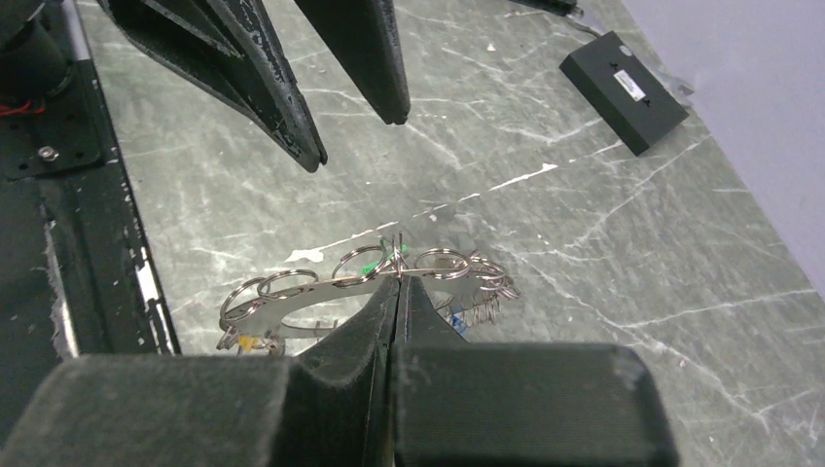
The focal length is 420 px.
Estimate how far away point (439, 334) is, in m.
0.089
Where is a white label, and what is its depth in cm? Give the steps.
Pixel: (623, 77)
Edge pixels: (618, 72), (641, 99)
Span in pixels = √((641 - 618)² + (99 - 72)²) = 35 px
Actual span ≈ 4.6 cm
Depth = focal length · actual span / span in pixels = 420 · 4.6 / 35 = 55.2 cm
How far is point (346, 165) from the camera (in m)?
0.437
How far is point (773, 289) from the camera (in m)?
0.528
